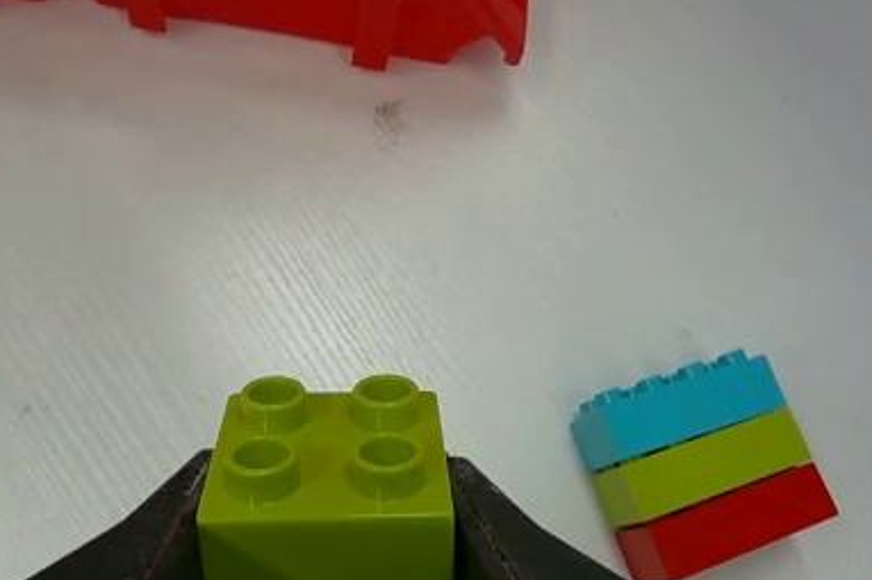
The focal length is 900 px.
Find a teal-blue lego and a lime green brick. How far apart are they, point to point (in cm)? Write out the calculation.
Teal-blue lego: pixel (638, 419), depth ≈ 29.6 cm
Lime green brick: pixel (324, 519), depth ≈ 11.3 cm
Difference in the image plane ≈ 10.3 cm
Depth difference = 29.6 − 11.3 = 18.3 cm
Distance = √(difference in the image plane² + depth difference²) = √(10.3² + 18.3²) = 21.0 cm
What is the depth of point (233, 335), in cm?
32.8
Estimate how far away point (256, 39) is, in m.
0.360
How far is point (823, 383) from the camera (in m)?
0.336
